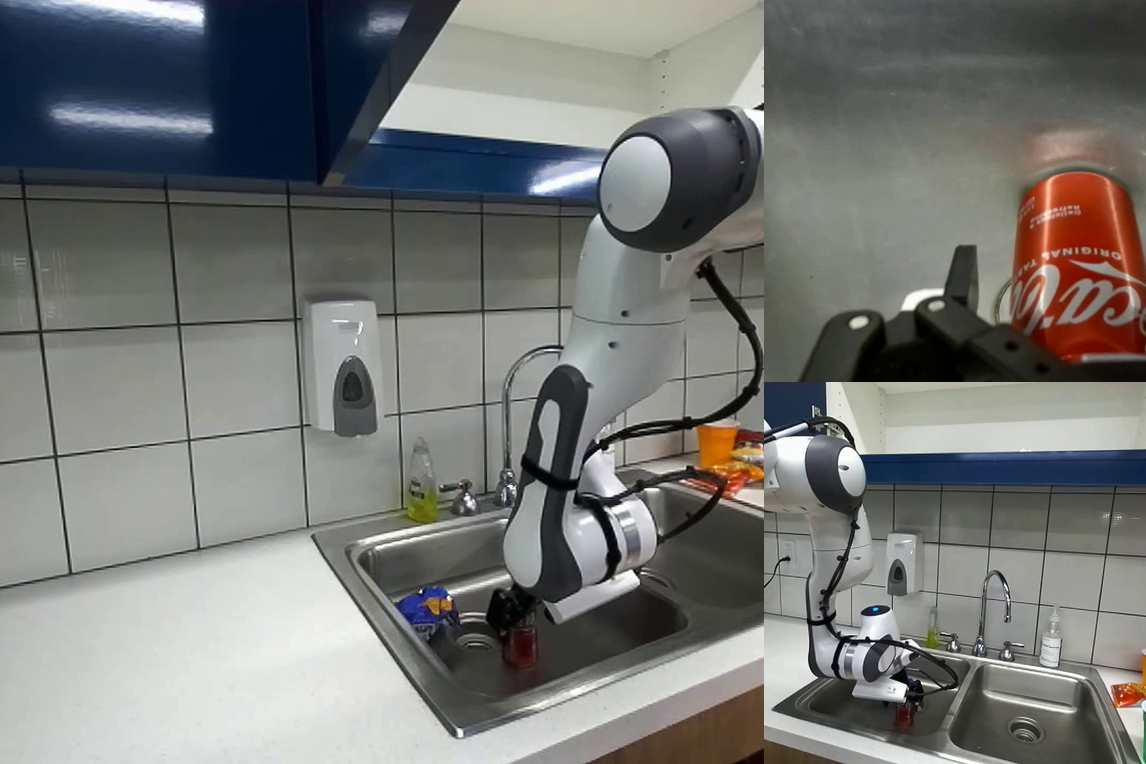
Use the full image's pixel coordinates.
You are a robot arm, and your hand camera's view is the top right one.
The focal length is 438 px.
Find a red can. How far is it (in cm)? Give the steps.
Pixel: (1077, 256)
Opposite edges: (1012, 271), (1144, 259)
Size in pixels = √((1144 − 1012)² + (271 − 259)²) = 133 px
Real size ≈ 5.2 cm
Depth = focal length × real size / size in pixels = 438 × 5.2 / 133 = 17.1 cm
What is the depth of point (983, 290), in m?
0.261
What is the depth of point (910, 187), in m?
0.213
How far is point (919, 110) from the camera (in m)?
0.186
